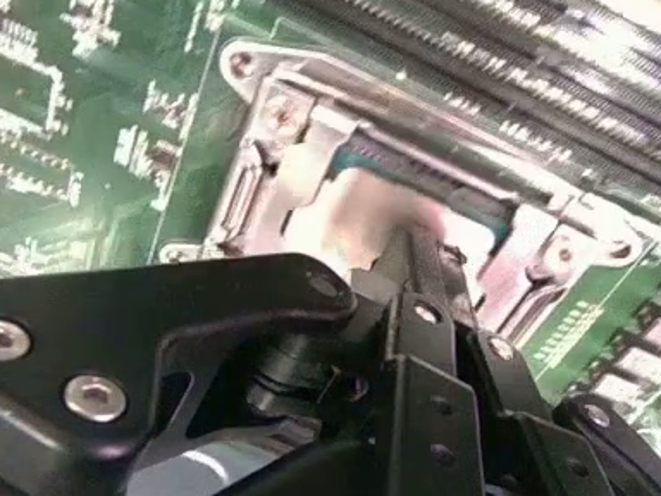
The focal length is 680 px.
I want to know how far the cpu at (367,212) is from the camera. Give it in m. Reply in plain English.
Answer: That's 0.157 m.
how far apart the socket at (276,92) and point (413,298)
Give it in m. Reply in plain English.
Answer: Roughly 0.055 m.
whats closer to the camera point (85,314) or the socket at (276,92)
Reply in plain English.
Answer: Point (85,314), I think.
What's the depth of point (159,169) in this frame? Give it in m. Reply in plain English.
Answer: I'd estimate 0.169 m.
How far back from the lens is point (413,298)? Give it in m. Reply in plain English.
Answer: That's 0.124 m.
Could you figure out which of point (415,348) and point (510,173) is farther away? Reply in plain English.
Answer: Point (510,173).
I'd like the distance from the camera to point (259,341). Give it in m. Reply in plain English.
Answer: Estimated at 0.104 m.
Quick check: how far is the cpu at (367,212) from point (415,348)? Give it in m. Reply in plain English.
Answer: Best guess: 0.055 m.
